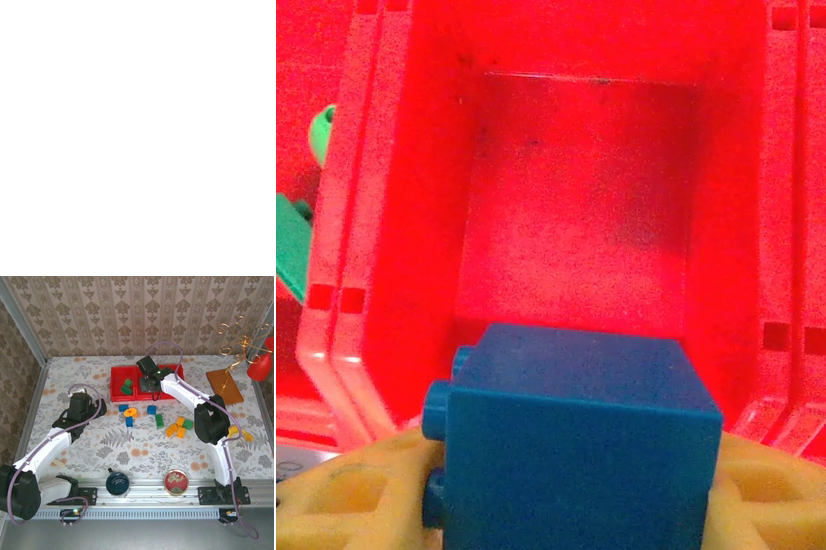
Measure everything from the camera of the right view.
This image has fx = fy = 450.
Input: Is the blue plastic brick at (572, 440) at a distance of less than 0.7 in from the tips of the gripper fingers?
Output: no
